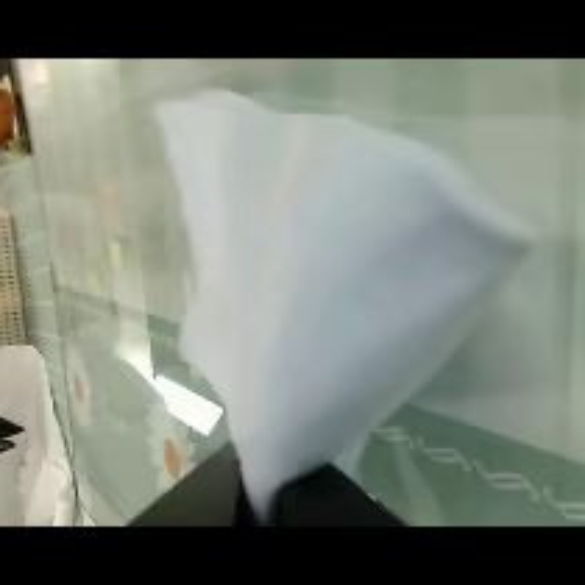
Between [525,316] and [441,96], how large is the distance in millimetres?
87

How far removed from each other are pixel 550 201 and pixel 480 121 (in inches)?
1.55

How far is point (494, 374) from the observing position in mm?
250

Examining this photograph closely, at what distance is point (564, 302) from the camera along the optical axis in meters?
0.221

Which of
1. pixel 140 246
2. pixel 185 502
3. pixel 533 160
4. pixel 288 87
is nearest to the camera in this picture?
pixel 185 502

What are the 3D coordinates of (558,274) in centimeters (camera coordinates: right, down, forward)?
(8.9, -0.6, 22.0)

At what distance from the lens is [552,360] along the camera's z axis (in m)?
0.228

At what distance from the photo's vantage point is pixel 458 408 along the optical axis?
26.6cm

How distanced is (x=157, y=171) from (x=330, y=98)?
0.212 meters

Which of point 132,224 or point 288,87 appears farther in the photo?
point 132,224

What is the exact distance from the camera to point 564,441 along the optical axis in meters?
0.231

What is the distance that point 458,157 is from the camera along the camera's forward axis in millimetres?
245

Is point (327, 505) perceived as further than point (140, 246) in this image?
No

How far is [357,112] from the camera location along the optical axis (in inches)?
11.33

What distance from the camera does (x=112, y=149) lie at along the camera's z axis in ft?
1.783

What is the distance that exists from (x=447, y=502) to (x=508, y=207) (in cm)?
13.0

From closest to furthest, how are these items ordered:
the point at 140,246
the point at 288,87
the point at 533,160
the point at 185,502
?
the point at 185,502 < the point at 533,160 < the point at 288,87 < the point at 140,246

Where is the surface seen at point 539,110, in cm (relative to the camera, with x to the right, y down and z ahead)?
(7.9, -5.9, 21.5)

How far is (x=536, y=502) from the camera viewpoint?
0.242m

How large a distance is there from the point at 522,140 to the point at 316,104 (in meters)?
0.119

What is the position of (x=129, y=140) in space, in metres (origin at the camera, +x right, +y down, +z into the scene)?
(-0.131, -0.122, 0.513)

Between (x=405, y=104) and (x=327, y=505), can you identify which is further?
(x=405, y=104)

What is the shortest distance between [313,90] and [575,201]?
0.478 feet
